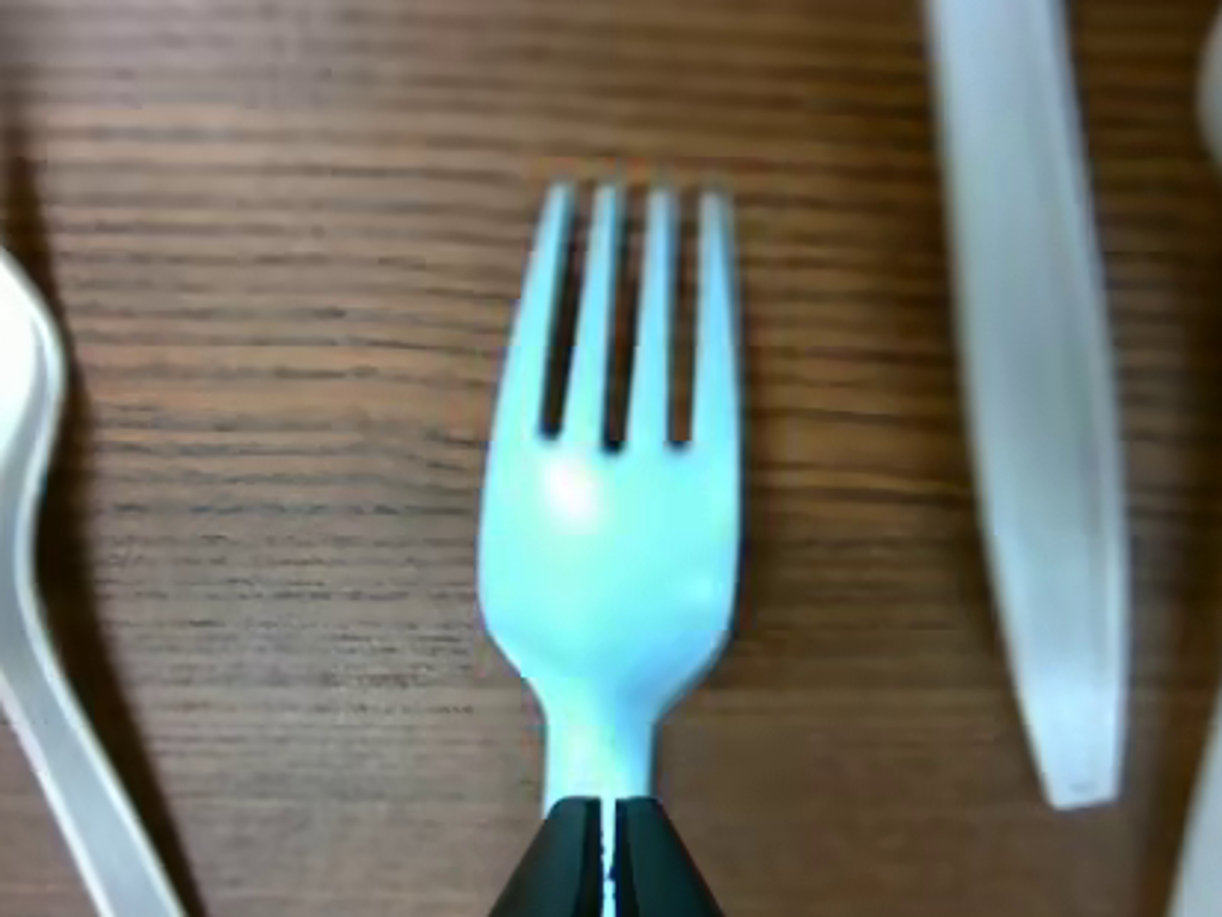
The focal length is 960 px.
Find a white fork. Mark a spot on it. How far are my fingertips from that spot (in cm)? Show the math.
Where the fingertips would meet: at (607, 842), depth ~ 9.5 cm
White fork: at (611, 525), depth ~ 9.4 cm
Ahead = object depth - fingertip depth = 9.4 - 9.5 = -0.1 cm
Right of the fingertips ~ 0.0 cm
Down from the fingertips ~ -3.2 cm
Distance = sqrt(ahead**2 + right**2 + down**2) = sqrt((-0.1)**2 + 0.0**2 + (-3.2)**2) = 3.2 cm
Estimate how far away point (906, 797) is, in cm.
11.5
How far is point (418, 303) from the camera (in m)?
0.096
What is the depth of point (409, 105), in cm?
9.0
